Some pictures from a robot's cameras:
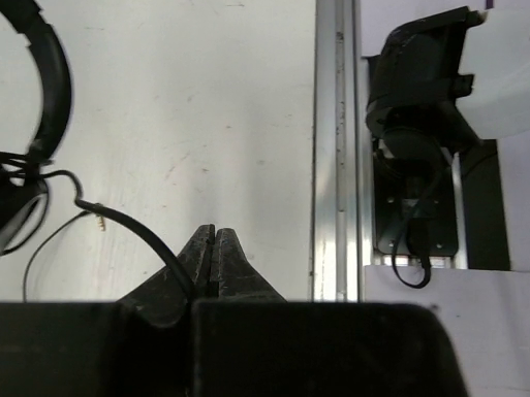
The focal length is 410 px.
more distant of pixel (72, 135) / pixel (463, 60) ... pixel (72, 135)
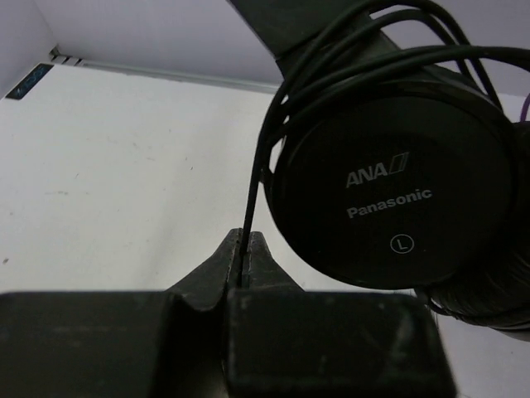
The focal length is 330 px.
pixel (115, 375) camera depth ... 3.0 centimetres
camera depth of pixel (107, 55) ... 67.9 centimetres
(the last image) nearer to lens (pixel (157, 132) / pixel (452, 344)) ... pixel (452, 344)
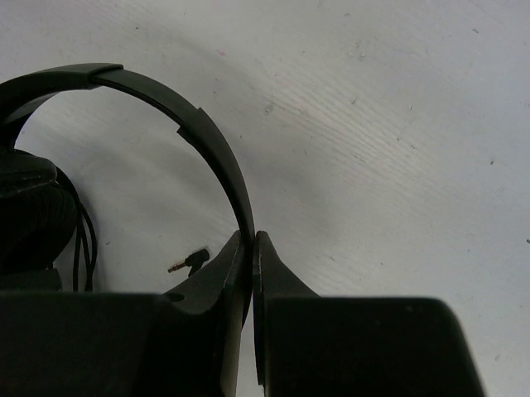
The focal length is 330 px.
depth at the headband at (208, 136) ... 11.1 centimetres
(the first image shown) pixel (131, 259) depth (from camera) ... 38.8 centimetres
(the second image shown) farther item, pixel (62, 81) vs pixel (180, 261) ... pixel (62, 81)
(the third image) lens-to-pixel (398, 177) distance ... 18.1 centimetres
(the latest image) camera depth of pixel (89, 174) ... 19.7 centimetres
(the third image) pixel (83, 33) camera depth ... 18.1 centimetres
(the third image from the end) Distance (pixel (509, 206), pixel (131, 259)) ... 35.3 centimetres
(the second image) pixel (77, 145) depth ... 52.1 centimetres
